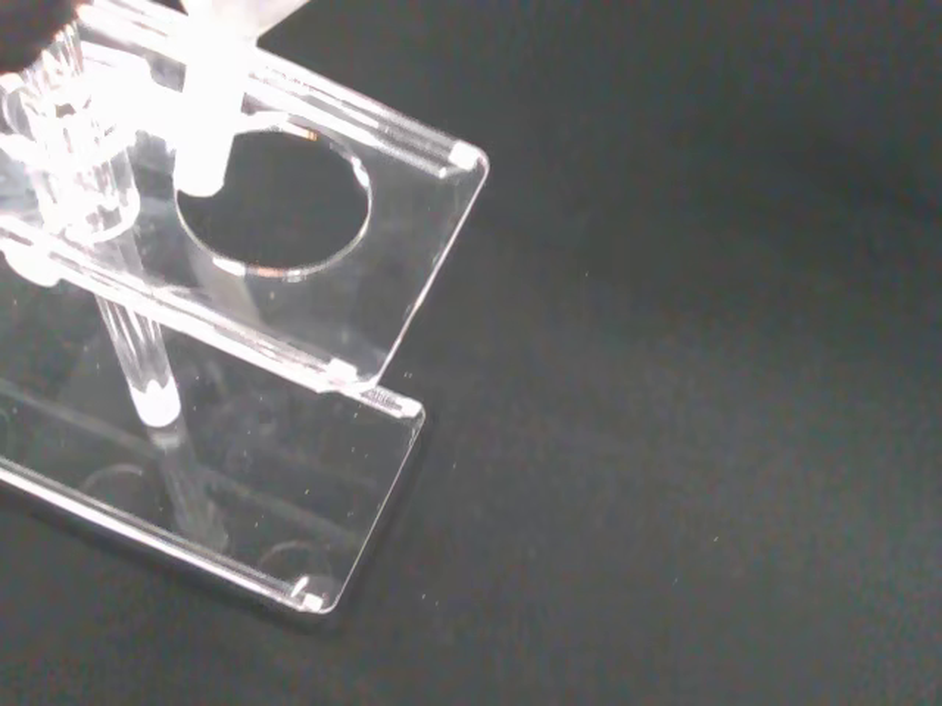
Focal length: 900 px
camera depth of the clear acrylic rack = 8 inches.
